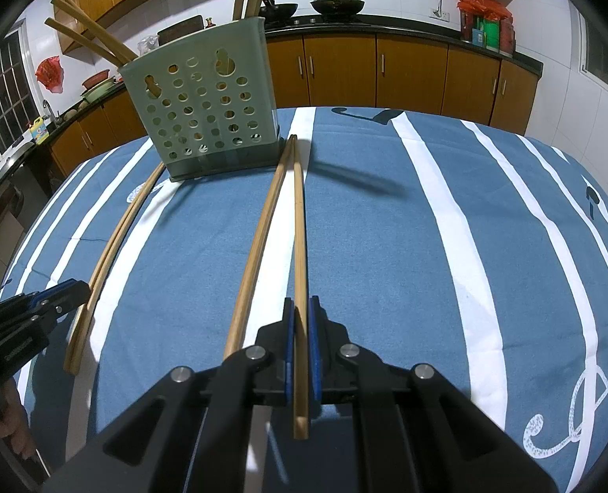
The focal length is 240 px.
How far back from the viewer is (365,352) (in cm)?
7.6

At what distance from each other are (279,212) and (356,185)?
0.07 m

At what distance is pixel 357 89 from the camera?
1094 mm

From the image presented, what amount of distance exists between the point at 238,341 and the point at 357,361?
0.07m

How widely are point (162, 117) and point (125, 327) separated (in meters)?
0.18

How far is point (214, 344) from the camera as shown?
12.0 cm

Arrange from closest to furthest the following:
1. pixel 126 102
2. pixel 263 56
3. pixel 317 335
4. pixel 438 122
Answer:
pixel 317 335
pixel 263 56
pixel 438 122
pixel 126 102

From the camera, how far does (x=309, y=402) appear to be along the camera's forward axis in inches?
3.78

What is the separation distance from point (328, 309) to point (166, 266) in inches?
4.72

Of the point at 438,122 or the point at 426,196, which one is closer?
the point at 426,196

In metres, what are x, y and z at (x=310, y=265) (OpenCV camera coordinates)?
(0.004, 0.012, 0.147)

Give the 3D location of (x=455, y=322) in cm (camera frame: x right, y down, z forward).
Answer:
(8.6, 4.3, 11.3)

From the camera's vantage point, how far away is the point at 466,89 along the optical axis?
93.9 centimetres

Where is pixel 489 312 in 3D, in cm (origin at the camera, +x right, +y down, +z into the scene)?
(11.4, 4.0, 11.2)

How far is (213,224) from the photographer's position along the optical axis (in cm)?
17.9

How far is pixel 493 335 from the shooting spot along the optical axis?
103 mm

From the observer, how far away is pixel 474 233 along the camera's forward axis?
15.0cm

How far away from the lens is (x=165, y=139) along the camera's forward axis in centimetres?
19.0

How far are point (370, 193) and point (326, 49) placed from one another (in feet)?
3.98

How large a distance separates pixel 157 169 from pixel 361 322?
27.9 cm

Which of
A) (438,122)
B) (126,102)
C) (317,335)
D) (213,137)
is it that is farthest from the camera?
(126,102)

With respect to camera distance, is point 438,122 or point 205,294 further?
point 438,122
